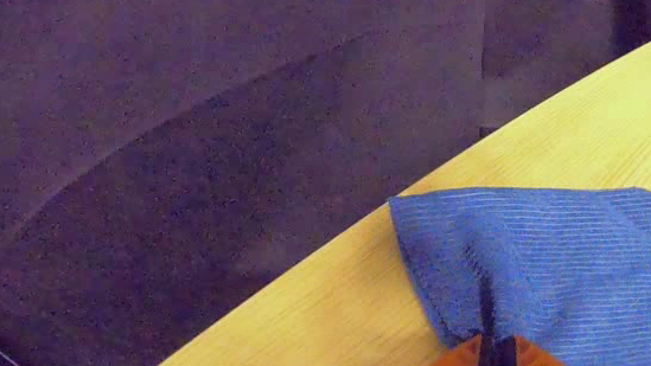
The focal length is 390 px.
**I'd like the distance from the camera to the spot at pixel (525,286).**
148mm.

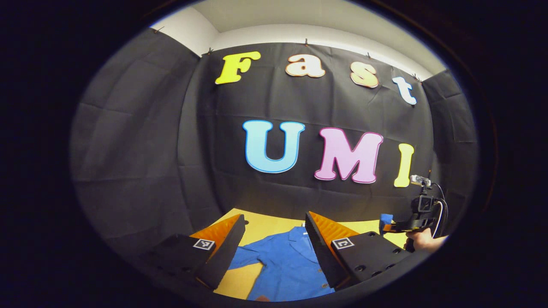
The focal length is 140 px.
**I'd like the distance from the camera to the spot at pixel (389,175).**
575mm.

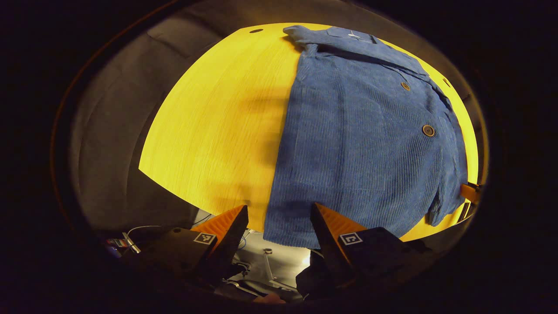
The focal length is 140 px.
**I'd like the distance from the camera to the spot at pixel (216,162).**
167mm.

